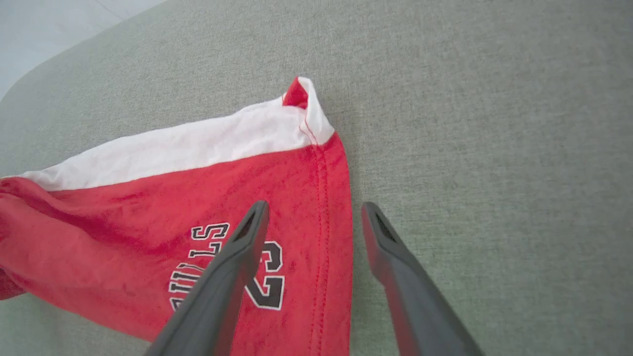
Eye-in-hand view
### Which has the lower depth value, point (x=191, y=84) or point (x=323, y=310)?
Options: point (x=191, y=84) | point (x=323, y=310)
point (x=323, y=310)

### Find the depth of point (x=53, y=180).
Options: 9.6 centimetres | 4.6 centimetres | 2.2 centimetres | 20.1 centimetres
20.1 centimetres

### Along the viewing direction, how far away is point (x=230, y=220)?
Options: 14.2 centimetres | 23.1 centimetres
14.2 centimetres

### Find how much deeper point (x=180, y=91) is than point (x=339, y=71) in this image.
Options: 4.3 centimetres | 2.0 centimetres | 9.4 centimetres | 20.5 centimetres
4.3 centimetres

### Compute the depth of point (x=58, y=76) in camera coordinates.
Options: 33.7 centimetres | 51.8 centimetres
33.7 centimetres

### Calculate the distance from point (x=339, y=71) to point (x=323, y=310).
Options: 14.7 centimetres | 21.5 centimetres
14.7 centimetres

